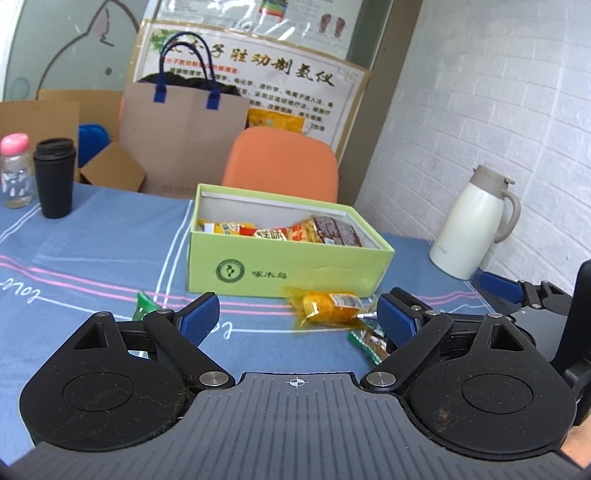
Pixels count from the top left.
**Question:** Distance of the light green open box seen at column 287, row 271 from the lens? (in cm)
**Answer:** 36.3 centimeters

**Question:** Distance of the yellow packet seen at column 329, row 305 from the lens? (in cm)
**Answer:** 33.7 centimeters

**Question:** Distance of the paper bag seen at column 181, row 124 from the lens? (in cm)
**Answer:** 79.5 centimeters

